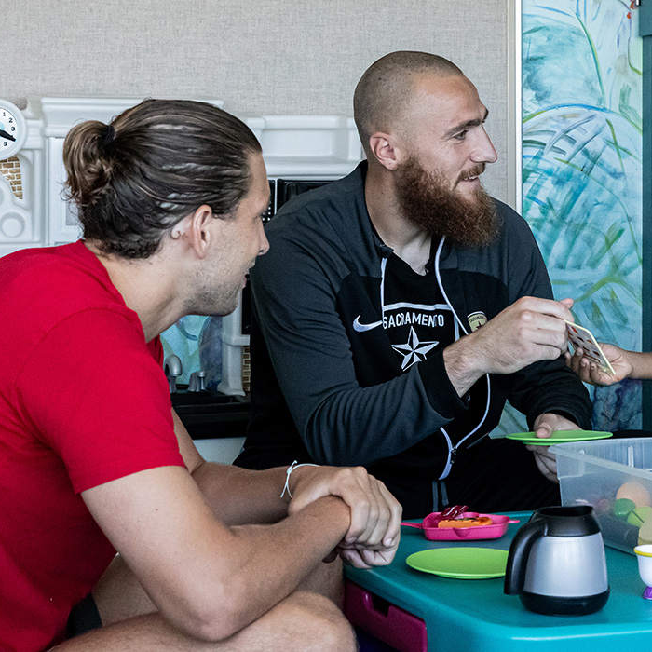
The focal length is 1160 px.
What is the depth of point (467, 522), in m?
1.75
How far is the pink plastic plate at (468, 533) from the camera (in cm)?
172.9
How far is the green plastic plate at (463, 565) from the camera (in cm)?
156.6
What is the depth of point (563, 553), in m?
1.32
